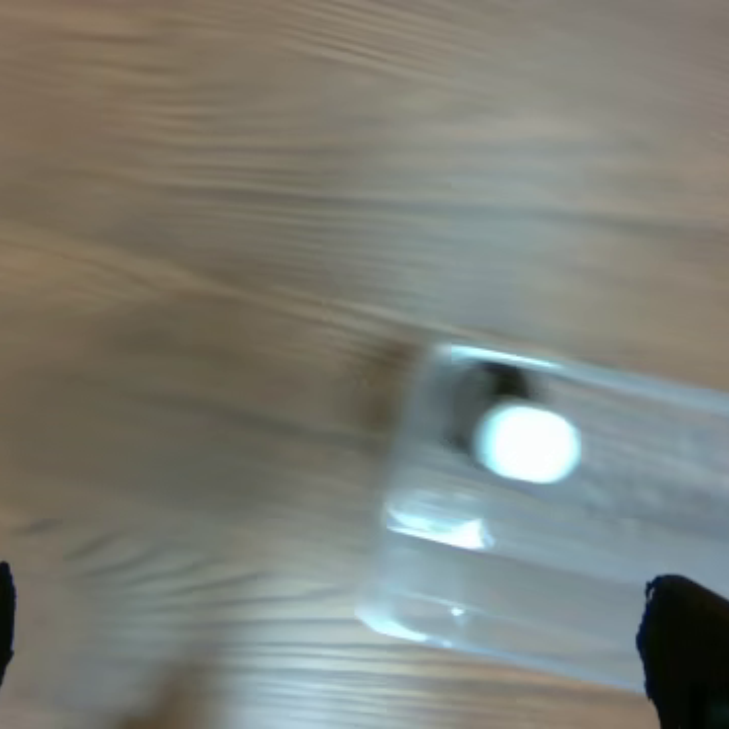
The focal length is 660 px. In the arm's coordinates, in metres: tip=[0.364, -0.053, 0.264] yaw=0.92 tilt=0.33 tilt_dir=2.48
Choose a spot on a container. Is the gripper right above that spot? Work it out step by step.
Container: pixel (590, 478)
Where the gripper would land: (321, 363)
Gap right in the image ~ 0.153 m
Gap up in the image ~ -0.064 m
Image right, in the arm's axes = (cos(yaw), sin(yaw)) = (cos(0.92), sin(0.92)) = (0.606, 0.796)
Image up, in the arm's axes = (-sin(yaw), cos(yaw)) = (-0.796, 0.606)
Move = gap right * image right + gap up * image up = 0.153 * (0.606, 0.796) + (-0.064) * (-0.796, 0.606) = (0.144, 0.083) m
New position = tip + move = (0.364, -0.053) + (0.144, 0.083) = (0.508, 0.030) m
Distance to move = sqrt(0.144**2 + 0.083**2) = 0.166 m
Lined up (within 0.02 m)? 0.166 >= 0.02, so no
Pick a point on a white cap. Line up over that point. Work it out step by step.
White cap: pixel (527, 438)
Where the gripper would land: (321, 363)
Gap right in the image ~ 0.080 m
Gap up in the image ~ -0.014 m
Image right, in the arm's axes = (cos(yaw), sin(yaw)) = (cos(0.92), sin(0.92)) = (0.606, 0.796)
Image up, in the arm's axes = (-sin(yaw), cos(yaw)) = (-0.796, 0.606)
Move = gap right * image right + gap up * image up = 0.080 * (0.606, 0.796) + (-0.014) * (-0.796, 0.606) = (0.060, 0.055) m
New position = tip + move = (0.364, -0.053) + (0.060, 0.055) = (0.424, 0.002) m
Distance to move = sqrt(0.060**2 + 0.055**2) = 0.081 m
Lined up already (within 0.02 m)? 0.081 >= 0.02, so no
